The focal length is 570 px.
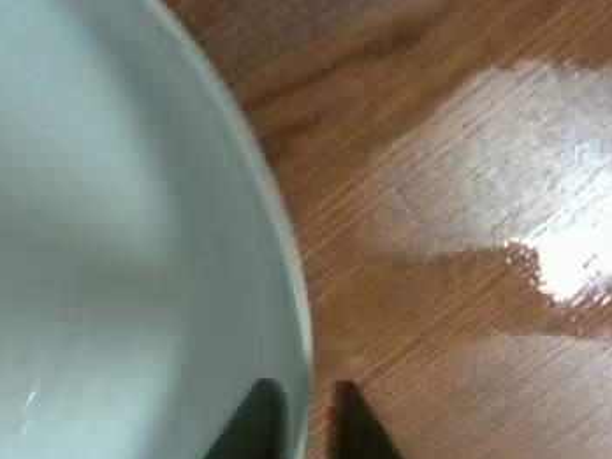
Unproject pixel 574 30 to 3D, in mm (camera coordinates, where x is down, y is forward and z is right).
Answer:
(-55, 155, 74)

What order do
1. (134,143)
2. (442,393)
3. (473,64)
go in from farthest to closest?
(442,393) > (473,64) > (134,143)

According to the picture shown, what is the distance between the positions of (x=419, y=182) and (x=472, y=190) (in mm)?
16

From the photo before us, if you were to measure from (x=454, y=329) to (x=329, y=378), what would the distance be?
4.1 cm

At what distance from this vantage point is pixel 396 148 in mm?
157

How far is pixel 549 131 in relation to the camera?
6.40 inches

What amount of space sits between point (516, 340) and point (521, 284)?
0.019 metres

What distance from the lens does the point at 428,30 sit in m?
0.148

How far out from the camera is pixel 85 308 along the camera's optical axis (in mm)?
142

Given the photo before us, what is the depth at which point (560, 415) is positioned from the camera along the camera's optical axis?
19.5 centimetres

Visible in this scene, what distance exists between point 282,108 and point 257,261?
1.60 inches

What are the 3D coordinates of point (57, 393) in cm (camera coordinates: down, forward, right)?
(4.2, 15.0, -6.5)

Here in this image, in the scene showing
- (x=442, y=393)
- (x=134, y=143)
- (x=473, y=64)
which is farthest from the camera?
(x=442, y=393)

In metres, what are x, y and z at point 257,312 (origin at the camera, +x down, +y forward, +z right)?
(0.022, 0.155, -0.013)

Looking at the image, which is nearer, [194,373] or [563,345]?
[194,373]

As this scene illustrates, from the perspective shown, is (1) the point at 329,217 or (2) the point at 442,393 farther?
(2) the point at 442,393

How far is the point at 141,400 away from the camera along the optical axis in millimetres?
155

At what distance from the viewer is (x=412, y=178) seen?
0.160 m

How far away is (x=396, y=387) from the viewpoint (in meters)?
0.181

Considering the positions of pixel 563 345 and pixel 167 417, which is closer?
pixel 167 417

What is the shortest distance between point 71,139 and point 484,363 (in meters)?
0.138

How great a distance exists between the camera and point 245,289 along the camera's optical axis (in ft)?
0.497

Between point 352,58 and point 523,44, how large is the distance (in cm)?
4.8
